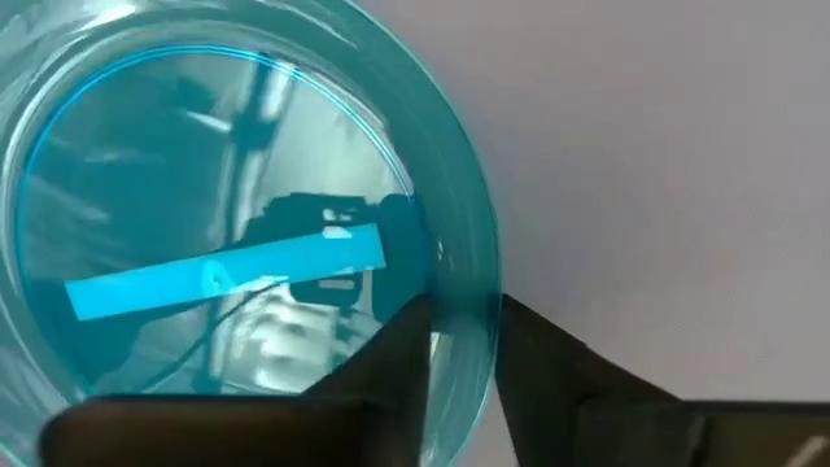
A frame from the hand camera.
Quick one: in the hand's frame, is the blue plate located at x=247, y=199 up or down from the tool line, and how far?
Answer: Up by 2.8 cm
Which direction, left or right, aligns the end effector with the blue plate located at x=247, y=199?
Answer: Left
